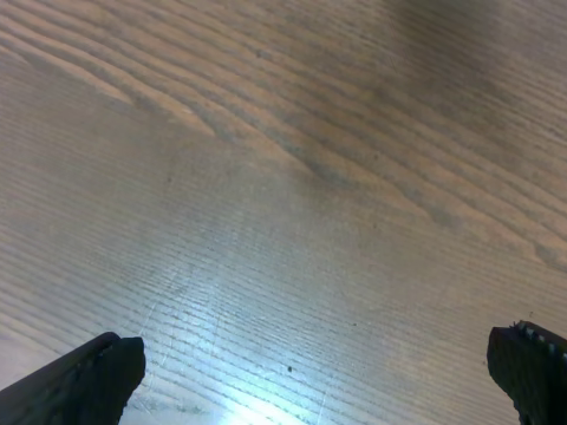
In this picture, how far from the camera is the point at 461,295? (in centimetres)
26.2

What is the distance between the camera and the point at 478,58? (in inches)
10.2

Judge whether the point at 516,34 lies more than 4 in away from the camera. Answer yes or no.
Yes.

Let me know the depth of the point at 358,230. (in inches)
10.4

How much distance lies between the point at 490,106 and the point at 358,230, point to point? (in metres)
0.129

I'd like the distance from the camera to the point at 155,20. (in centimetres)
27.0

